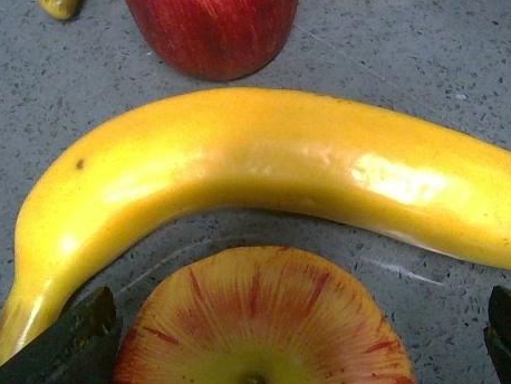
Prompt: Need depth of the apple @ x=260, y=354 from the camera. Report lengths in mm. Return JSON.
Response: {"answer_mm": 88}

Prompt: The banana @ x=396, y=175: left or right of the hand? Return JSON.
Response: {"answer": "right"}

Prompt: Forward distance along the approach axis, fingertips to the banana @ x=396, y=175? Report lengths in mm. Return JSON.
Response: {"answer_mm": 41}

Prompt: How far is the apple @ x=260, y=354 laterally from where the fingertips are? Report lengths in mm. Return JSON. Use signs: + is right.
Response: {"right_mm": -8}

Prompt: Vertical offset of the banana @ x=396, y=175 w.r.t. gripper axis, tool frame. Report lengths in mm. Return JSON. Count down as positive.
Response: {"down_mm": -9}

